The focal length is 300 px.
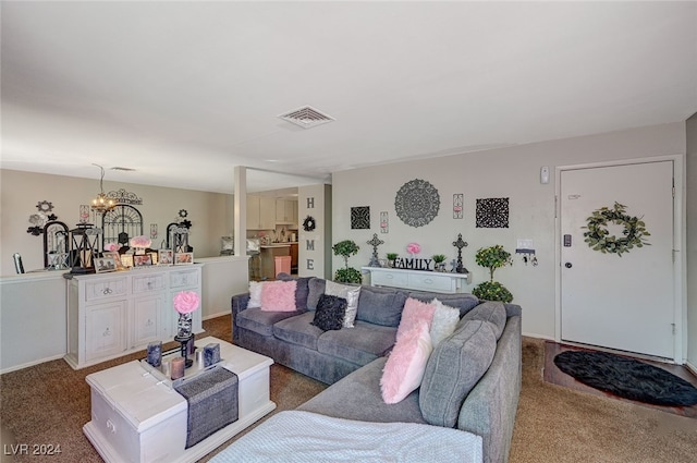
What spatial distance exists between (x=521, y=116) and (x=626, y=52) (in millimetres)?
978

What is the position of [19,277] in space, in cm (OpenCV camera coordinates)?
(-330, 46, 296)

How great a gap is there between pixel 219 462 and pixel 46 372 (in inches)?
119

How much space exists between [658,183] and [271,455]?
13.9ft

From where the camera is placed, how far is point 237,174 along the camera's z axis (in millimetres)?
4859

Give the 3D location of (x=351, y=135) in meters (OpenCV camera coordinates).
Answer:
(0.03, -1.07, 3.30)

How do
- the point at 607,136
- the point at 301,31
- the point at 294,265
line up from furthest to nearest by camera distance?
the point at 294,265 > the point at 607,136 > the point at 301,31

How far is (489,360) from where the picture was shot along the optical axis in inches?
59.6

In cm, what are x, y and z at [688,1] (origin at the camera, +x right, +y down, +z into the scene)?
(159, -108, 139)

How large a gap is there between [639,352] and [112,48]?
206 inches

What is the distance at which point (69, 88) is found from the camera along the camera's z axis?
2.13 metres

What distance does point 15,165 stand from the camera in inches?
190

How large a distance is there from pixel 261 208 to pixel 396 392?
7792 mm

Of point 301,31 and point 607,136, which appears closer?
point 301,31

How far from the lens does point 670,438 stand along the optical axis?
6.29 ft

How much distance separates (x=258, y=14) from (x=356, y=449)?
1968 millimetres

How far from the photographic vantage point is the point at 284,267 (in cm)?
812

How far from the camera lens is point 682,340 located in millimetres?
2961

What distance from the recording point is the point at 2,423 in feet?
6.91

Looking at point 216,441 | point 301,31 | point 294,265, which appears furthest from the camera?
point 294,265

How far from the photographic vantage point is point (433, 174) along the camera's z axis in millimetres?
4391

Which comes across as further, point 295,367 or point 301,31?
point 295,367
